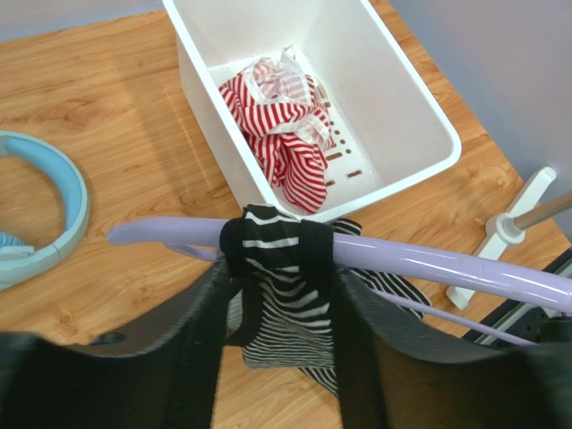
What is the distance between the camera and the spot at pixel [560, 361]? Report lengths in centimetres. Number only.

3.3

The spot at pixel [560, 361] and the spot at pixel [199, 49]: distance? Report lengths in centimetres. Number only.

60.4

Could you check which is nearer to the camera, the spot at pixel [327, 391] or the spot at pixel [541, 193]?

spot at pixel [327, 391]

